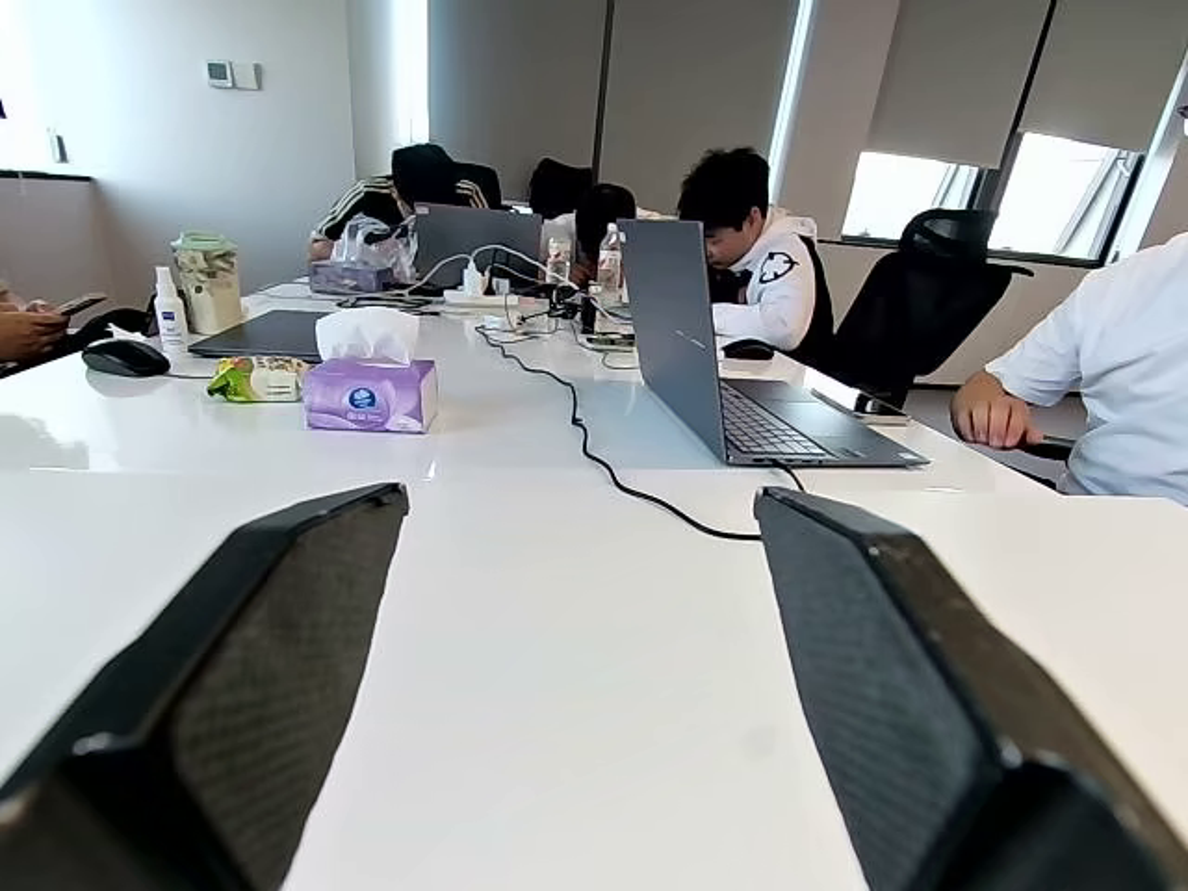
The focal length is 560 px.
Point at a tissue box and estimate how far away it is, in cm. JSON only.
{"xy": [353, 394], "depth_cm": 60.3}
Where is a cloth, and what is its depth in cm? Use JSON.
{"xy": [1110, 342], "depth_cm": 91.7}
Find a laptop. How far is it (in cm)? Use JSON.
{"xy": [752, 422], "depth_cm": 73.8}
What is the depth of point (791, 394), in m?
0.898
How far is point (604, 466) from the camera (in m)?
0.584
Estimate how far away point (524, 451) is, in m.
0.606
